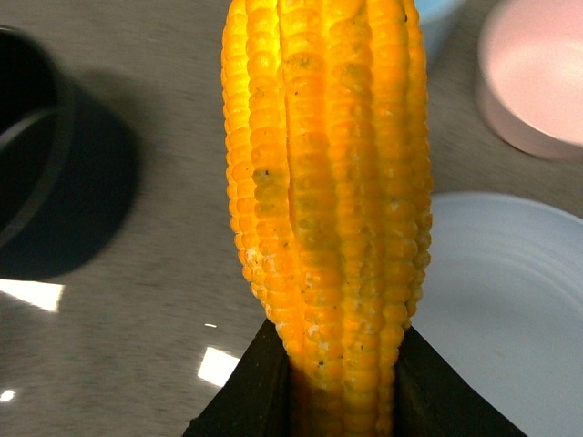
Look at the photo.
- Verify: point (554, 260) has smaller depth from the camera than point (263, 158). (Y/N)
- N
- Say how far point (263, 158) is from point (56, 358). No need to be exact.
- About 28 cm
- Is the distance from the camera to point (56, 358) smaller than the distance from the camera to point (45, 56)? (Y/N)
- N
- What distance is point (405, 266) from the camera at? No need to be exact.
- About 7 cm
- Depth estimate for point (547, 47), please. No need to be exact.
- About 24 cm
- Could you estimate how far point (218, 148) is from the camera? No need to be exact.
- About 28 cm
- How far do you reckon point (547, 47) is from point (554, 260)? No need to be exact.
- About 14 cm
